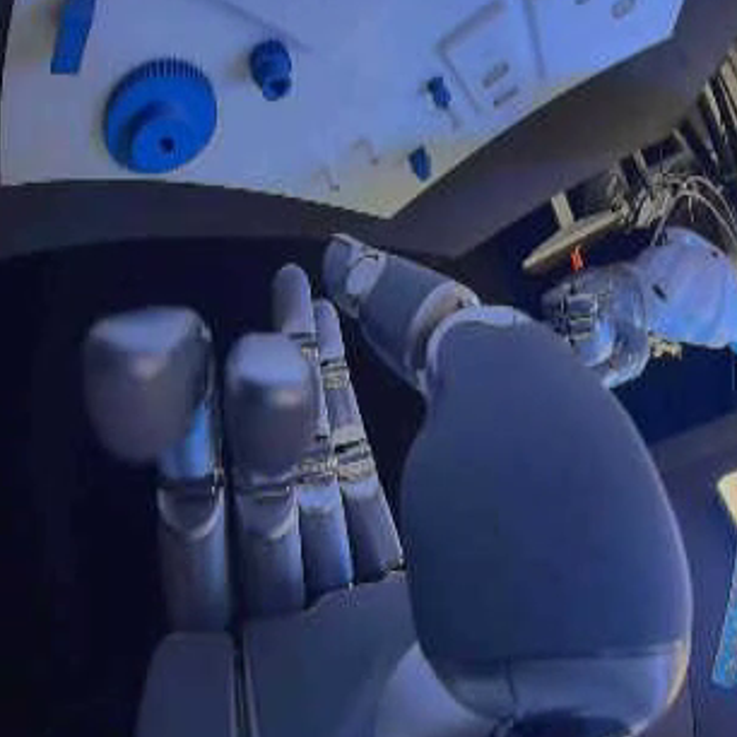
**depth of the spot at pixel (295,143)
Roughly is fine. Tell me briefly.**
Roughly 217 millimetres.

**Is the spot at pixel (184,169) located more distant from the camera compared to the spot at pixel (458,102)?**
no

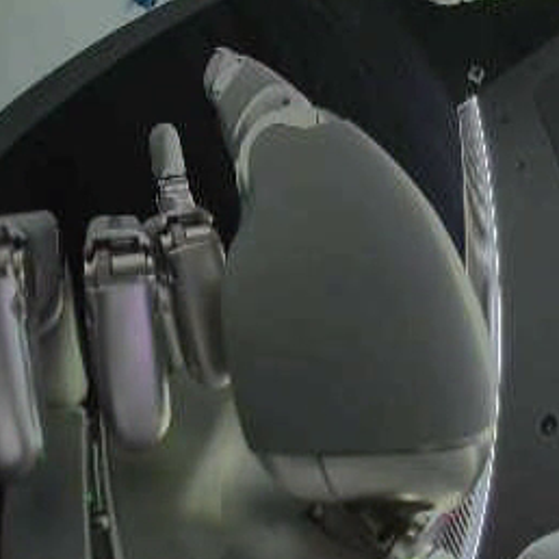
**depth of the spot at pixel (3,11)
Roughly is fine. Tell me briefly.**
Roughly 91 millimetres.

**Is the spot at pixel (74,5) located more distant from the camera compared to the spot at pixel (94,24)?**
no

